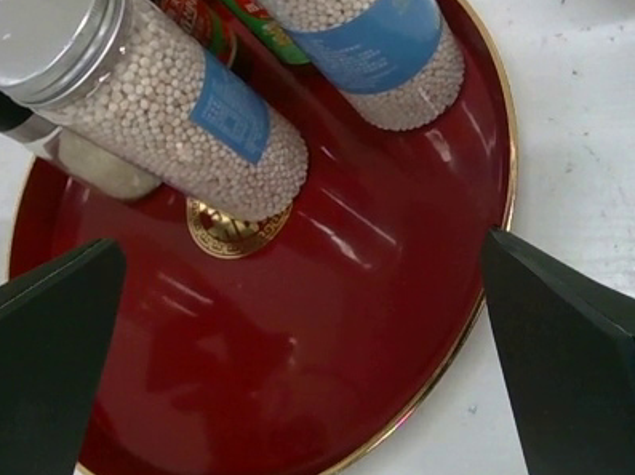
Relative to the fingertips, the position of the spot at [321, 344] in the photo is lower.
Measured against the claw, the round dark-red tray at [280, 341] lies left.
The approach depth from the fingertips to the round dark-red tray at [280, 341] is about 1.9 in.
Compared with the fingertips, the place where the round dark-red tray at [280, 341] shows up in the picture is lower.
